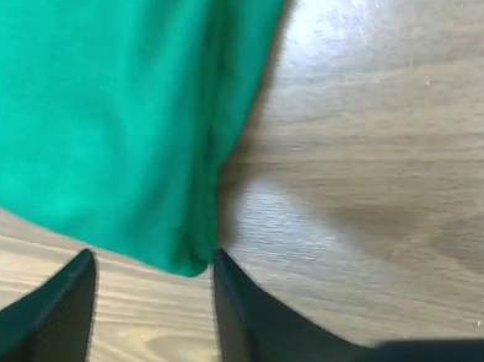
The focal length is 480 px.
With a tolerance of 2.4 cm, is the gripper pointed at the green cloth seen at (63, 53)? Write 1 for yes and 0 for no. 0
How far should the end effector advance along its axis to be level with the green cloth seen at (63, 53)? Approximately 7.6 cm
